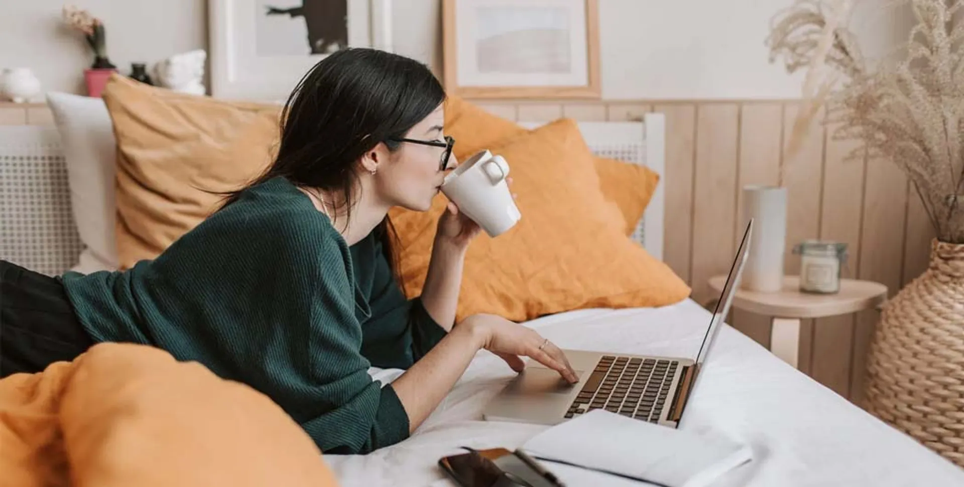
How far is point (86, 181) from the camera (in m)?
1.855
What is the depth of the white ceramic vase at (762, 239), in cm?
197.9
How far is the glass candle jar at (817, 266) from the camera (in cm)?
195.6
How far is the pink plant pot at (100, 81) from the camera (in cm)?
202.3
